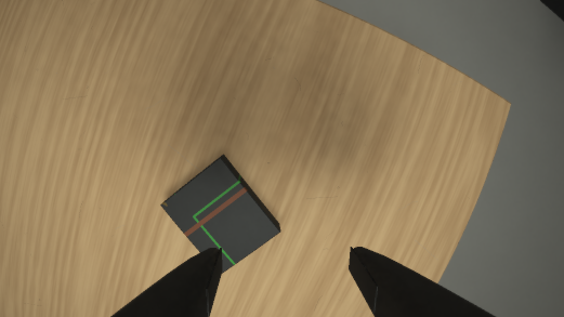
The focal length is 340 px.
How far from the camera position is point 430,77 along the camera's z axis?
0.291 meters

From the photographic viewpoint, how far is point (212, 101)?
0.282 metres

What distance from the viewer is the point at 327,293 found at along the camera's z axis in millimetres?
309

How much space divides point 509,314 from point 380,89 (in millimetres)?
1558

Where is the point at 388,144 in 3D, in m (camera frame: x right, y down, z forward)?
(0.094, -0.012, 0.295)

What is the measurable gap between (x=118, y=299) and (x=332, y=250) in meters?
0.217

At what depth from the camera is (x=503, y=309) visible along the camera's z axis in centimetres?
122.7

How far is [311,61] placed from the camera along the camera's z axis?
0.283m

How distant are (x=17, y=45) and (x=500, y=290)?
66.49 inches

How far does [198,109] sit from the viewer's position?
28.2cm

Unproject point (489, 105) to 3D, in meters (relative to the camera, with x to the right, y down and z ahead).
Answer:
(0.208, -0.052, 0.298)

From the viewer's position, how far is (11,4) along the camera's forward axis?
25.5 cm

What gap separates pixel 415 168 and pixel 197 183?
0.192 meters

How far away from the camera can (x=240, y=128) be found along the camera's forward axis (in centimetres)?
28.6
